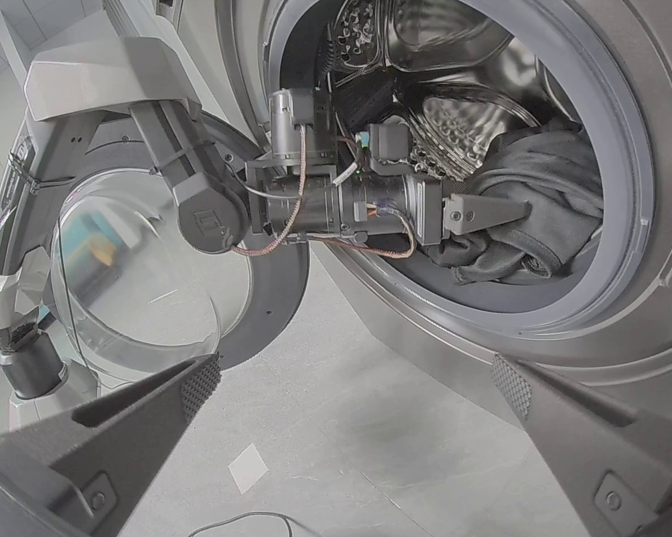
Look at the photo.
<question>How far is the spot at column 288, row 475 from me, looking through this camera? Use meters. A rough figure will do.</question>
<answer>0.56m</answer>
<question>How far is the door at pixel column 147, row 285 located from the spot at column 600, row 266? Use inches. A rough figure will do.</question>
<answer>20in</answer>
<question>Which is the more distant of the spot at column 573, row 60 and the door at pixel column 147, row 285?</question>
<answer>the door at pixel column 147, row 285</answer>
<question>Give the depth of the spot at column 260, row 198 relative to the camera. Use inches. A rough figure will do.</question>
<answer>8in</answer>
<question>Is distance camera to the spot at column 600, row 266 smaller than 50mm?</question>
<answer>no</answer>
